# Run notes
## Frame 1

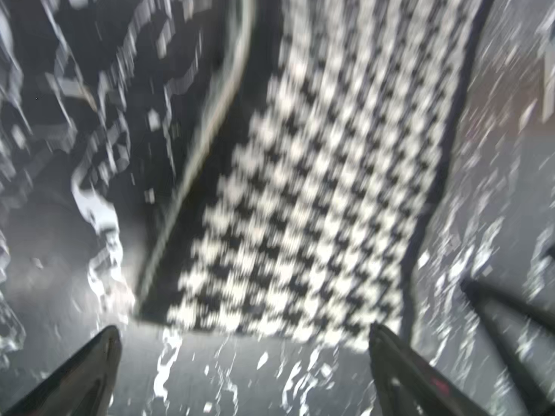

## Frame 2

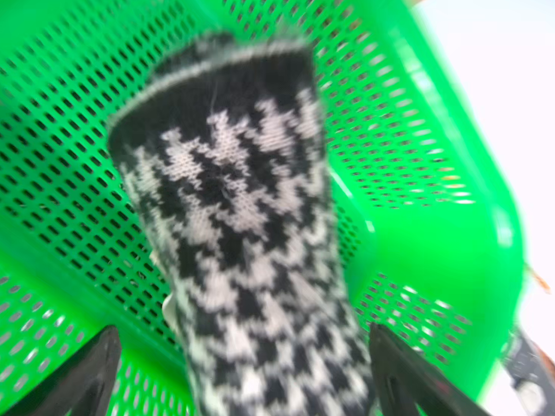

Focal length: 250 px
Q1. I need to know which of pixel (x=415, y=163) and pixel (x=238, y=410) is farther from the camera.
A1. Pixel (x=415, y=163).

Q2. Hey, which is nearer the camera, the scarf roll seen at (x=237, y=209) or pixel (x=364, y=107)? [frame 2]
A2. The scarf roll seen at (x=237, y=209).

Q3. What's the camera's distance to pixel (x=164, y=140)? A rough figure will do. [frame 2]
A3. 0.10 meters.

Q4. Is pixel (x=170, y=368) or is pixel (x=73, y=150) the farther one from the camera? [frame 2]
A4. Pixel (x=170, y=368).

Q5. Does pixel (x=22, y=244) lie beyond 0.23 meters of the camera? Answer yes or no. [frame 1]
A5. No.

